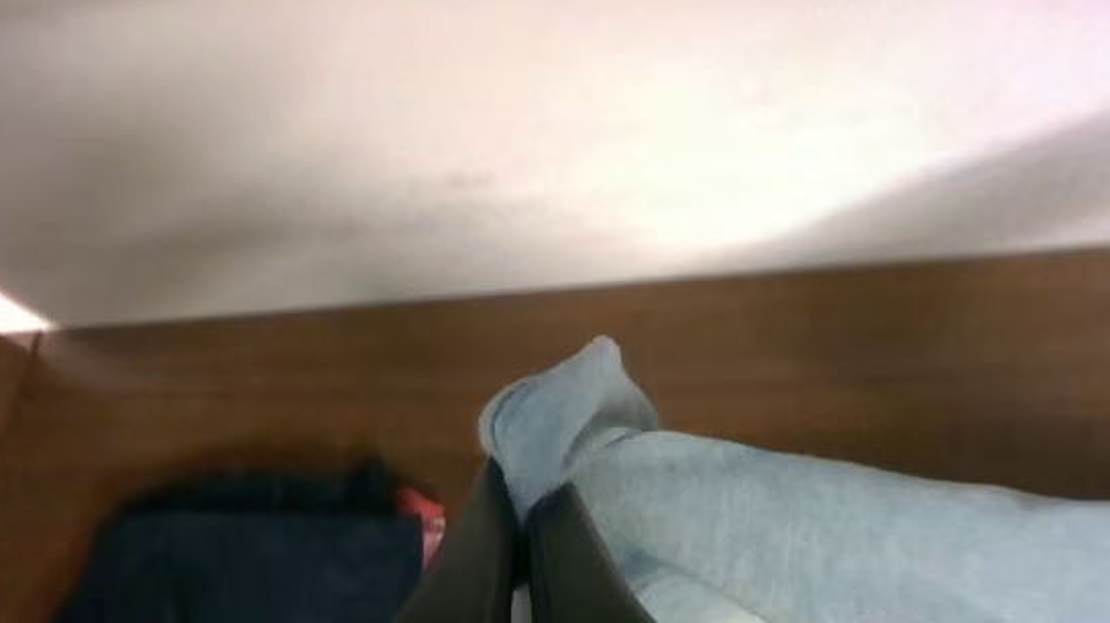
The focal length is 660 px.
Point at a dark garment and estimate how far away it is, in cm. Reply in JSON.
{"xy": [263, 548], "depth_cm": 47.2}
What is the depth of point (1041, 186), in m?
0.509
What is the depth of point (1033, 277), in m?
0.564
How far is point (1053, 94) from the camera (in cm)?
42.9
